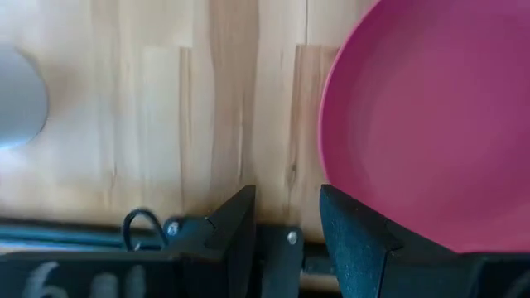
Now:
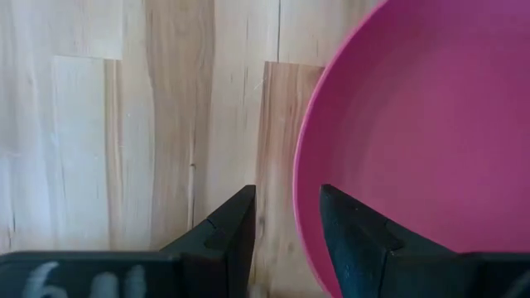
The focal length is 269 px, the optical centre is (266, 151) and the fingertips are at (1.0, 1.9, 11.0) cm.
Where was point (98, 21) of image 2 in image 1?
[176, 19]
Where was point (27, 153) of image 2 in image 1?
[125, 119]
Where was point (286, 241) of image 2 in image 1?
[312, 183]
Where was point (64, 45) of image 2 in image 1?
[152, 38]
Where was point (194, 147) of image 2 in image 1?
[243, 111]
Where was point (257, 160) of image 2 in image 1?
[290, 120]
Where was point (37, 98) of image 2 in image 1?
[133, 78]
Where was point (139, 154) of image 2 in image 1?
[203, 117]
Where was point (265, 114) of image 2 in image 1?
[296, 84]
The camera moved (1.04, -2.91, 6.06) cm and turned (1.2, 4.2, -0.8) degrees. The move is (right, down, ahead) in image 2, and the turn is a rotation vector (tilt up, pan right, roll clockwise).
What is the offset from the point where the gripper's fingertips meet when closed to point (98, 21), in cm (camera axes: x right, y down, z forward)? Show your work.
Same point in image 1: (176, 19)
Lens distortion: small
Without the rotation = (176, 19) rotated by (-1.2, -4.2, 0.8) degrees = (156, 21)
Parallax in x = 156 - 98 = 58 px
Pixels from centre = 156 - 266 = -110 px
Depth = (focal length * move right - pixels from centre * move ahead) / parallax = (269 * 1.04 - (-110) * 6.06) / 58 = (279.76 - (-666.6)) / 58 = 946.36 / 58 = 16.3 cm
Right of the camera ~ -10.3 cm
Down from the camera ~ -8.0 cm
From the fingertips = (right, down, depth) - fingertips = (-10.3, -8.0, 16.3) - (1.0, 1.9, 11.0) = (-11.3, -9.9, 5.3) cm
Would closing now pinch that exact spot? no
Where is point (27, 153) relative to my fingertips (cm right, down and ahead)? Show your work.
Same point in image 1: (125, 119)
Lens distortion: small
Without the rotation = (125, 119) rotated by (-1.2, -4.2, 0.8) degrees = (100, 121)
Parallax in x = 100 - 27 = 73 px
Pixels from centre = 100 - 266 = -166 px
Depth = (focal length * move right - pixels from centre * move ahead) / parallax = (269 * 1.04 - (-166) * 6.06) / 73 = (279.76 - (-1005.96)) / 73 = 1285.72 / 73 = 17.6 cm
Right of the camera ~ -15.9 cm
Down from the camera ~ 0.1 cm
From the fingertips = (right, down, depth) - fingertips = (-15.9, 0.1, 17.6) - (1.0, 1.9, 11.0) = (-16.9, -1.8, 6.6) cm
Would closing now pinch that exact spot? no
